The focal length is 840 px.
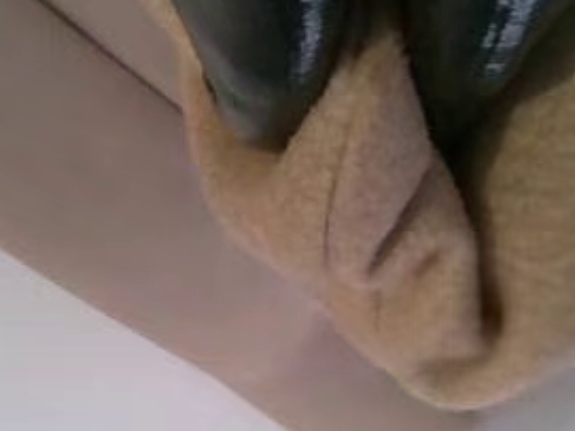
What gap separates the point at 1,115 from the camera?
79.4cm

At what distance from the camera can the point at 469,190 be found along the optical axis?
0.304 feet

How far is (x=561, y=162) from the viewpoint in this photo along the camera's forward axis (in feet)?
0.281

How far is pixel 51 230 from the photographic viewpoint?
819 mm

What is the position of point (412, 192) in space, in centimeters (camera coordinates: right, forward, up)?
(1.2, 8.4, 0.2)

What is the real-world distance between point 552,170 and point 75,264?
0.785 meters

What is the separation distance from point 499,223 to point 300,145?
2.4 centimetres

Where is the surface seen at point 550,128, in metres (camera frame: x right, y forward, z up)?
(0.026, 0.086, 0.009)

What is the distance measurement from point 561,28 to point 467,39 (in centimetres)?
1.7

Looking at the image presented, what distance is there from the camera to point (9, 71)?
0.790 metres

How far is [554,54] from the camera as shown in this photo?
0.278 feet

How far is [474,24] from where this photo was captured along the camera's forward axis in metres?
0.071

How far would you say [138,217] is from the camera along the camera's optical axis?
831 millimetres

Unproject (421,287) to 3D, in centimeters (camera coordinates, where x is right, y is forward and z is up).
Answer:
(1.4, 8.9, -0.8)

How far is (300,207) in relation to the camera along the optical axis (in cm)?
8.4
